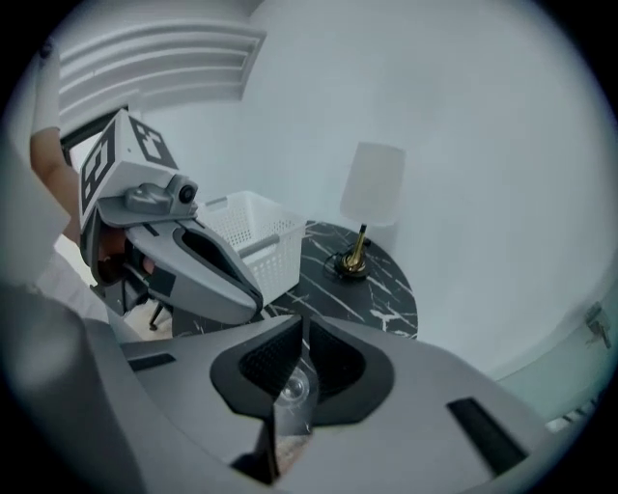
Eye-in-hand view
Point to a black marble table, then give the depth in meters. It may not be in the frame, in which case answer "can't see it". column 357, row 300, 0.401 m
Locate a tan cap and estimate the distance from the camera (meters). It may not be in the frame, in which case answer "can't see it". can't see it
